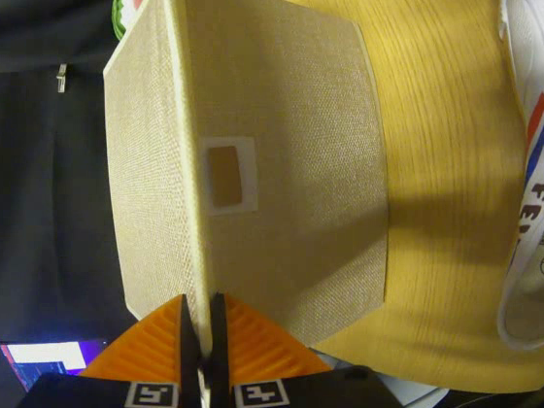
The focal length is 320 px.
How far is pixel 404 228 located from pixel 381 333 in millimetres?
121

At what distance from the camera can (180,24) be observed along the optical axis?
0.387 ft

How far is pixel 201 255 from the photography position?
13.2 centimetres

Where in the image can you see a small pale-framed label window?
(227, 175)

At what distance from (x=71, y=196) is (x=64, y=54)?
1.944 feet

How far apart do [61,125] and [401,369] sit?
1191 millimetres

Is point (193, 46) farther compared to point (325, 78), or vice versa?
point (325, 78)

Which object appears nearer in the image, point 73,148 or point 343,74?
point 343,74

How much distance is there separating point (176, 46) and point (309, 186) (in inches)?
4.38

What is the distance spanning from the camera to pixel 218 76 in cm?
13.8

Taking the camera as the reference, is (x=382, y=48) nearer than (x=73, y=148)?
Yes

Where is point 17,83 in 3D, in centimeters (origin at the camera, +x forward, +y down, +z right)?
(78.9, -48.3, -89.7)

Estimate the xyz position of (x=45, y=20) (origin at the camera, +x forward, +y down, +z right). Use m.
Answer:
(0.620, -0.628, -0.658)

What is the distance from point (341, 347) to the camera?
317 millimetres

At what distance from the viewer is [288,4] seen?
0.553 ft

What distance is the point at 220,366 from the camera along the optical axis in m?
0.091

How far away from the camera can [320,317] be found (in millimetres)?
202

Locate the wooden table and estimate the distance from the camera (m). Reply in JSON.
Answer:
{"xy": [450, 49], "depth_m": 0.177}

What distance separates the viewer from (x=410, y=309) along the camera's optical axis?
0.802 ft
